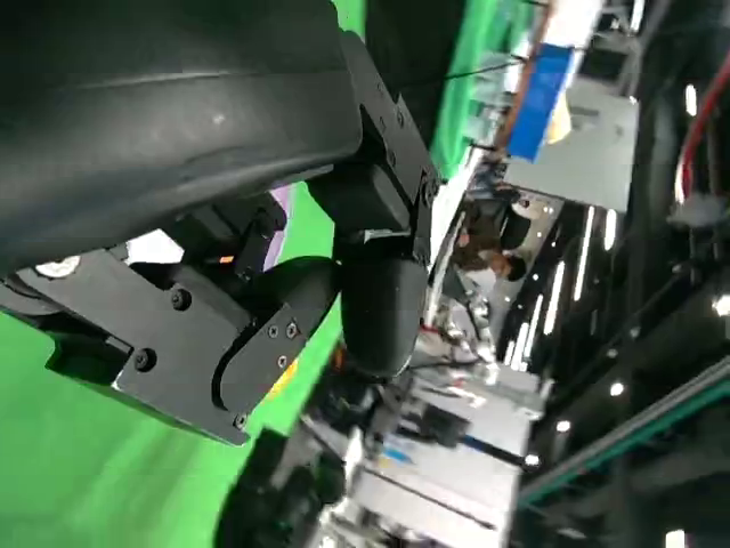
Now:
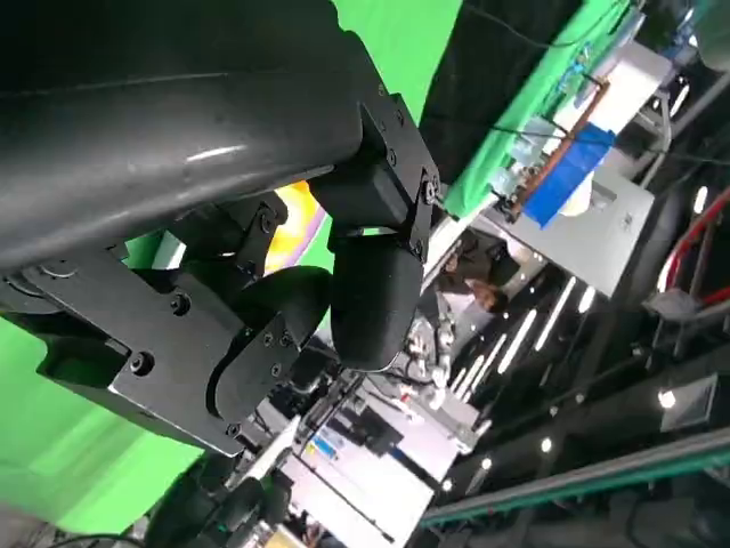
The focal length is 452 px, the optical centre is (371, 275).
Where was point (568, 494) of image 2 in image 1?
[654, 430]
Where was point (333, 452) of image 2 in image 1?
[407, 458]
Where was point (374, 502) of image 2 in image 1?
[463, 495]
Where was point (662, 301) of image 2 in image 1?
[685, 211]
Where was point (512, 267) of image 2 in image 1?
[523, 226]
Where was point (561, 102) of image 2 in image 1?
[511, 33]
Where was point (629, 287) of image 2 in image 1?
[647, 208]
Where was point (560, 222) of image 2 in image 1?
[548, 151]
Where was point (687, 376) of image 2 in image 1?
out of view
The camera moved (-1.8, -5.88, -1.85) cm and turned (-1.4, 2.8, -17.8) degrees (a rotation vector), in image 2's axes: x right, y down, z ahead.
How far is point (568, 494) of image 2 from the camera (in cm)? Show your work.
Same point in image 1: (654, 430)
Lens distortion: small
Corrected for the turn = (654, 430) rotated by (1.4, -2.8, 17.8) degrees = (566, 487)
Parallax in y = 487 - 494 = -7 px, too small to triangulate
Depth by eye ≈ 348.8 cm
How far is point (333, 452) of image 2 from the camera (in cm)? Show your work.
Same point in image 1: (407, 458)
Lens distortion: small
Corrected for the turn = (407, 458) rotated by (1.4, -2.8, 17.8) degrees = (330, 444)
Parallax in y = 444 - 452 = -8 px, too small to triangulate
Depth by eye ≈ 302.1 cm
